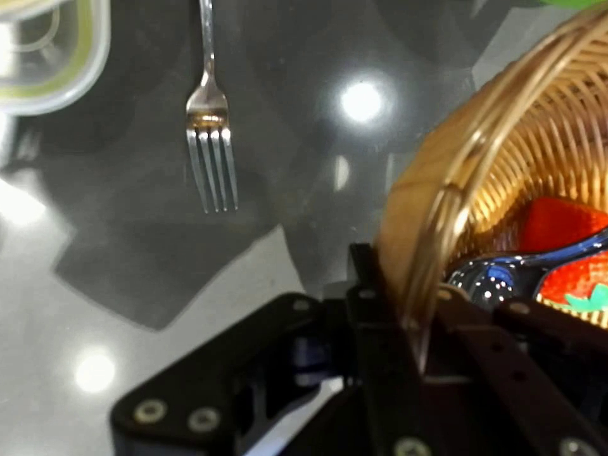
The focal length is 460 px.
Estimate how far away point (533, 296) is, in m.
0.18
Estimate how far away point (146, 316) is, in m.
0.29
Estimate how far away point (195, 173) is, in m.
0.27
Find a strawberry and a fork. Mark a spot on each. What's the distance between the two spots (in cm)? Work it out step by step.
Strawberry: at (595, 272), depth ≈ 18.2 cm
Fork: at (207, 98), depth ≈ 26.1 cm
Difference across the image ≈ 19.0 cm
Depth difference = 26.1 - 18.2 = 7.9 cm
Straight-line distance = √(difference across the image² + depth difference²) = √(19.0² + 7.9²) = 20.6 cm
